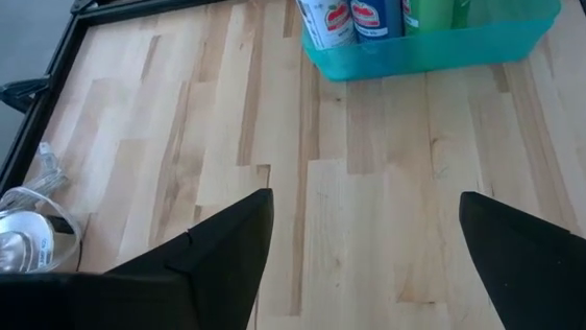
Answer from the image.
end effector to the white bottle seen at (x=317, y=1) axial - 23 cm
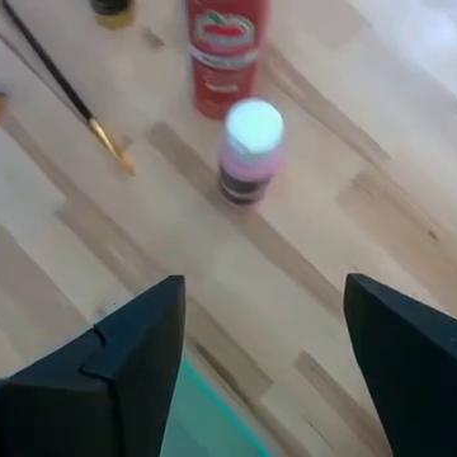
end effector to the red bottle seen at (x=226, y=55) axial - 15 cm
